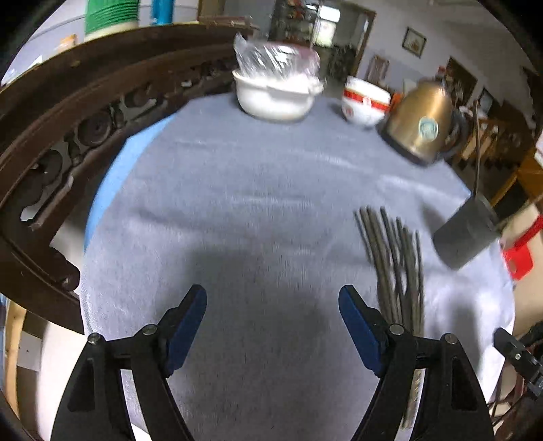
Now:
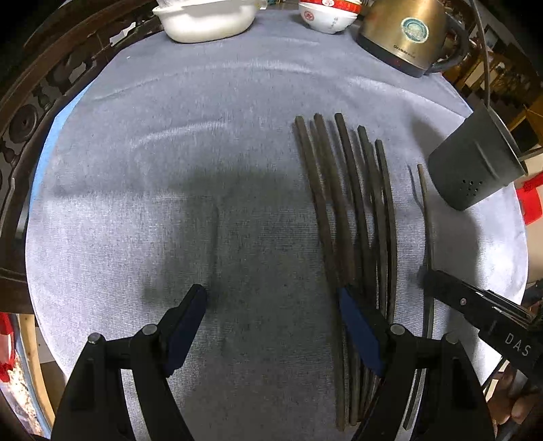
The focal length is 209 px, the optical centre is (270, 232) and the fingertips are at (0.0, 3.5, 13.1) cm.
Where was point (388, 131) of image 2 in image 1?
[408, 218]
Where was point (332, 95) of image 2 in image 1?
[372, 190]
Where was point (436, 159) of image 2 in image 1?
[439, 237]
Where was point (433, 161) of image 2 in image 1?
[436, 238]
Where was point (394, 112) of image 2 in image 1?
[412, 203]
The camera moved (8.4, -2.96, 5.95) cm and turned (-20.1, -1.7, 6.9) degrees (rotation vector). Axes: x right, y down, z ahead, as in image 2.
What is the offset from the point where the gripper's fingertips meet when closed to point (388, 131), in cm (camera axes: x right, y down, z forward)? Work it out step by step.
Match in image 1: (408, 218)
Lens distortion: too large to triangulate
Depth: about 17.2 cm
Right of the camera: about 12.2 cm
Down from the camera: about -10.5 cm
Offset = (right, down, depth) - fingertips = (12.2, -10.5, 17.2) - (0.0, 3.5, 13.1) = (12.2, -14.0, 4.1) cm
Between the fingers? no
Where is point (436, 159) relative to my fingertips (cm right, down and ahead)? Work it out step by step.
Match in image 1: (439, 237)
Lens distortion: too large to triangulate
Depth: about 15.0 cm
Right of the camera: about 16.5 cm
Down from the camera: about -7.3 cm
Offset = (right, down, depth) - fingertips = (16.5, -7.3, 15.0) - (0.0, 3.5, 13.1) = (16.5, -10.8, 1.9) cm
Between the fingers? no
